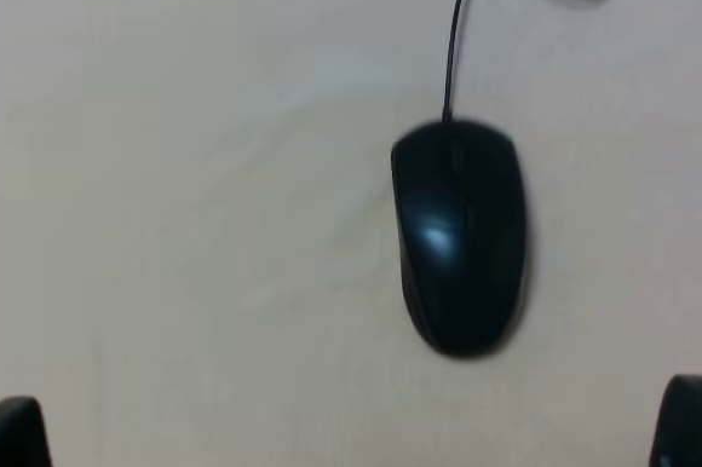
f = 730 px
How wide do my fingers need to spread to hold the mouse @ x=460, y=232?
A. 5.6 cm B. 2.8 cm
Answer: A. 5.6 cm
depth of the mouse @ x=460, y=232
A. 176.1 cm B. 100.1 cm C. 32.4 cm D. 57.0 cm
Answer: C. 32.4 cm
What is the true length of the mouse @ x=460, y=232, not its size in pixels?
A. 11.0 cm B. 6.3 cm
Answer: A. 11.0 cm
